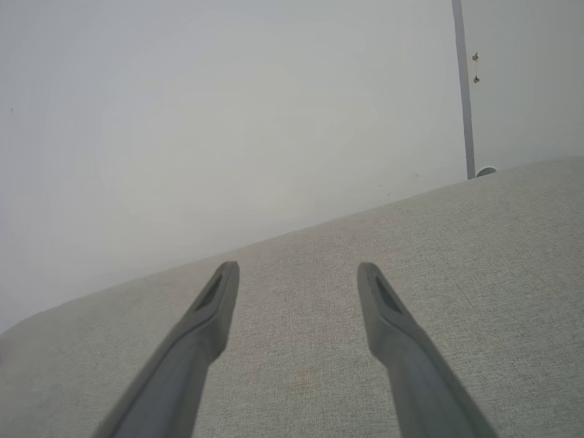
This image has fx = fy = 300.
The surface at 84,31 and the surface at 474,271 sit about 62.3 cm from each other.
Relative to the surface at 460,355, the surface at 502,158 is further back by 40.1 cm.
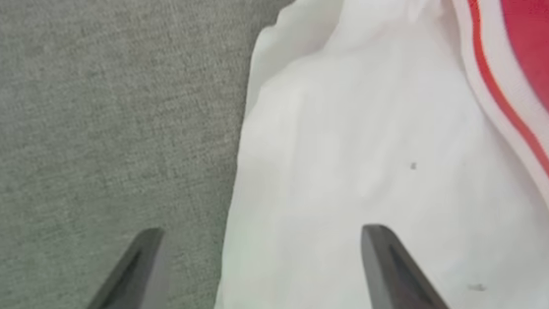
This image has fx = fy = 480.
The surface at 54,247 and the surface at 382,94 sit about 11.0 cm from each other.
